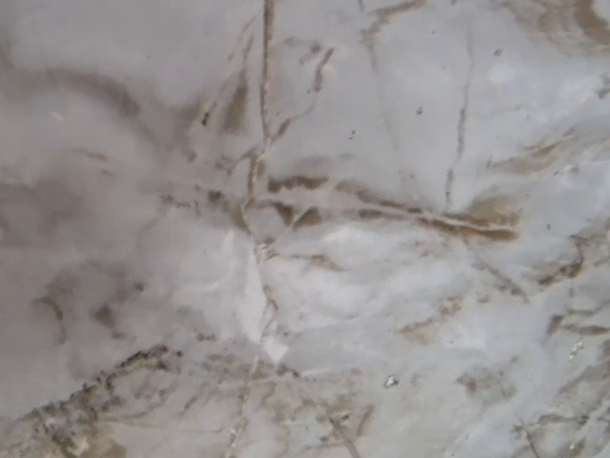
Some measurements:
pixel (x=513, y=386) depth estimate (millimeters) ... 200
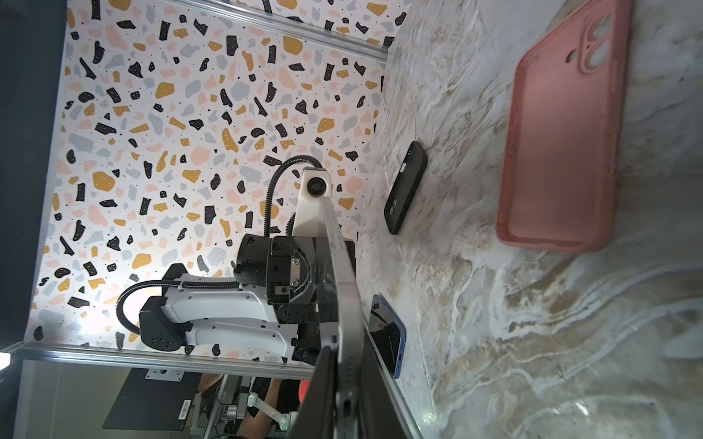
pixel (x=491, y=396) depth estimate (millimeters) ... 191
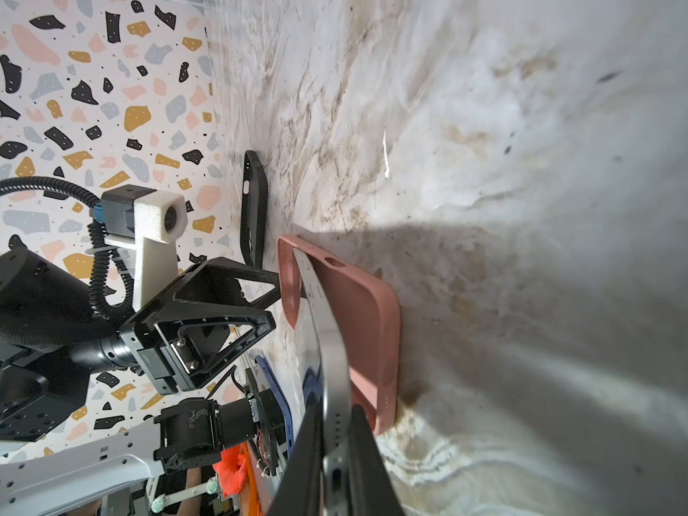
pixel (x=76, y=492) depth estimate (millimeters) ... 359
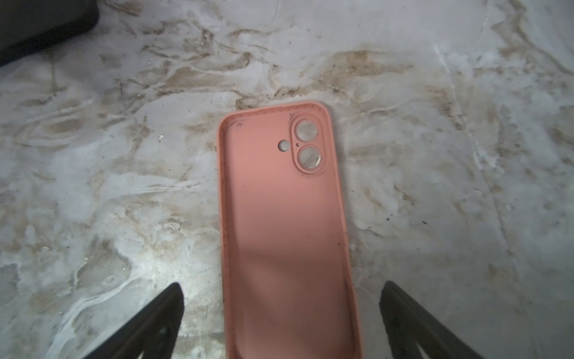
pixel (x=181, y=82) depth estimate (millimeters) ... 148
